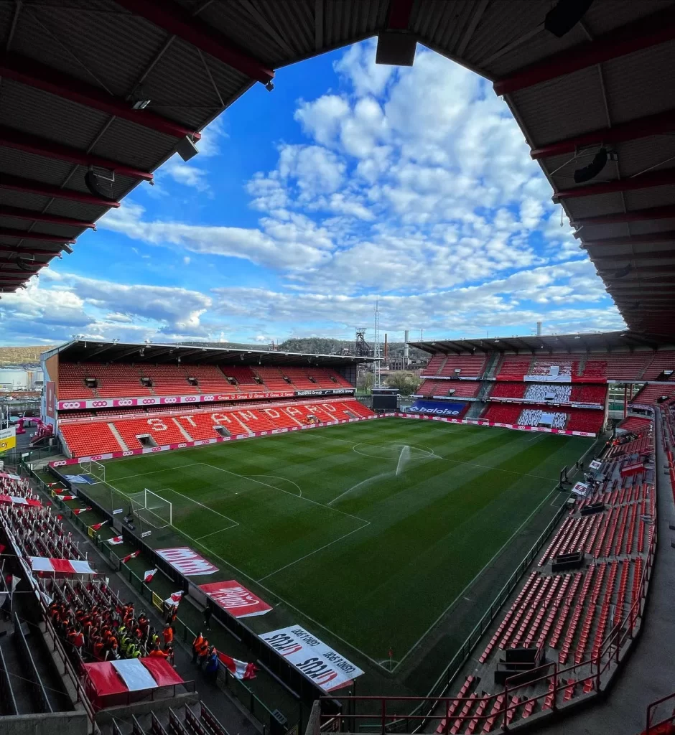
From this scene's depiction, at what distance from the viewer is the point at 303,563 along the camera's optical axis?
14.4 metres

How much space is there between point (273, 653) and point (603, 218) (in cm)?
1326

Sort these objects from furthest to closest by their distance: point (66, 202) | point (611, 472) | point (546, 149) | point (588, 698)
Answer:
point (611, 472), point (66, 202), point (546, 149), point (588, 698)

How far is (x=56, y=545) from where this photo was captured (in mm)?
13469

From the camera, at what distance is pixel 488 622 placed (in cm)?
1120

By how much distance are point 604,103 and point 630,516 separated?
1477cm

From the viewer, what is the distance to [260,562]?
1445 centimetres

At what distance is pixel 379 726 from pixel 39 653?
277 inches

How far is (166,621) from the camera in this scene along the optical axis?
1092 centimetres

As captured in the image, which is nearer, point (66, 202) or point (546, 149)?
point (546, 149)

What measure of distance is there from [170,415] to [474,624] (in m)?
31.8

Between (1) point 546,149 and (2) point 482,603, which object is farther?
(2) point 482,603

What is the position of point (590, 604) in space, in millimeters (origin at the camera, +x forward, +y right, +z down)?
(9828, 6448, 6046)

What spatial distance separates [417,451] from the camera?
1259 inches

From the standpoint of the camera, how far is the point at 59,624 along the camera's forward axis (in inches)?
352

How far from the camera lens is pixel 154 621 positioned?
437 inches

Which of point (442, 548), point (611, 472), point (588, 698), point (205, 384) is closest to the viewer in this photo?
point (588, 698)

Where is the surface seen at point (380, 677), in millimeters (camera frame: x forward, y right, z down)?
(9477, 1049, 7611)

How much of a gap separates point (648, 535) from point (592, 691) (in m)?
8.27

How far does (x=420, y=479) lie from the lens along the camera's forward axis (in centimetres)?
2436

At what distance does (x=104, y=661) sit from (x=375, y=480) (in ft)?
58.3

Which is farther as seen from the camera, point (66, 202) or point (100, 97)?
point (66, 202)

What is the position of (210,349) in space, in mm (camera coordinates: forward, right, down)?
(37906, -12523, -1729)
